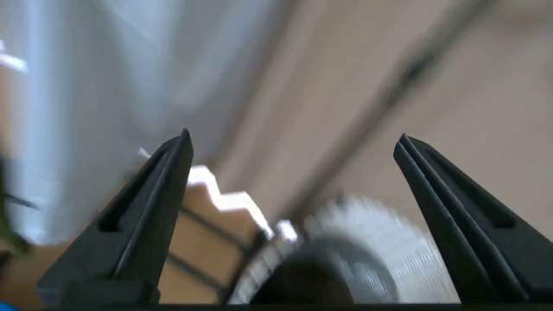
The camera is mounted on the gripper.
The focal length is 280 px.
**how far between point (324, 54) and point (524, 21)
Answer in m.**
0.372 m.

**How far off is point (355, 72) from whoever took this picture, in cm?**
65.4 cm.

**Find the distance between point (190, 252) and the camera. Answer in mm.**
849 mm.

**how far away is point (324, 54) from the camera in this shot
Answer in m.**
0.645 m.

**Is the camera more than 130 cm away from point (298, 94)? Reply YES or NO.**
NO.

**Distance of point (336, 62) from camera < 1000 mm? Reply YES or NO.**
YES.

